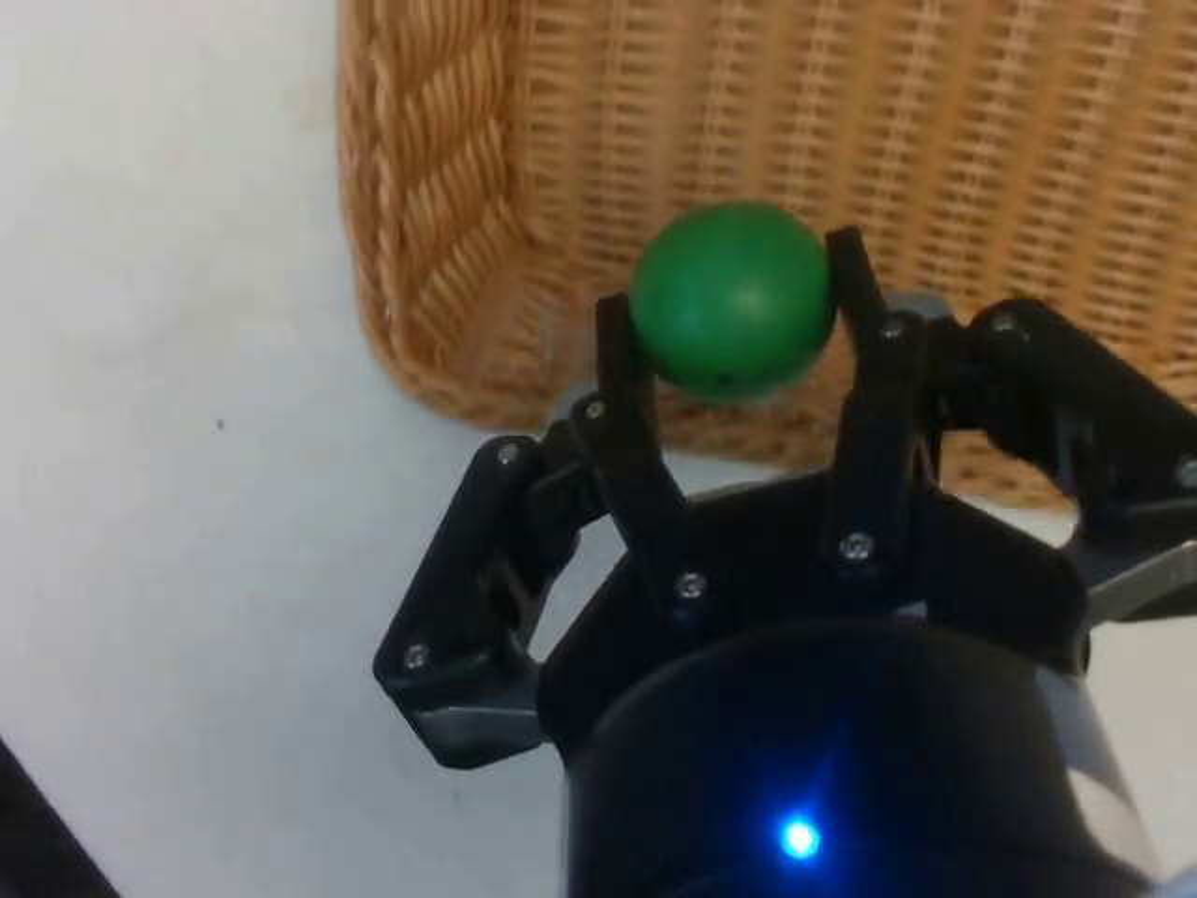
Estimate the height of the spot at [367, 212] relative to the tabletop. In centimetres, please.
5.9
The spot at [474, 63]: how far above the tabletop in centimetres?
2.6
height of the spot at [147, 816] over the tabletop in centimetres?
0.0
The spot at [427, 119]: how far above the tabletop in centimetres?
4.2
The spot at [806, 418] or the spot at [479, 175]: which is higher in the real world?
spot at [806, 418]
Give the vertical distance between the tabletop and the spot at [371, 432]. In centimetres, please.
0.0
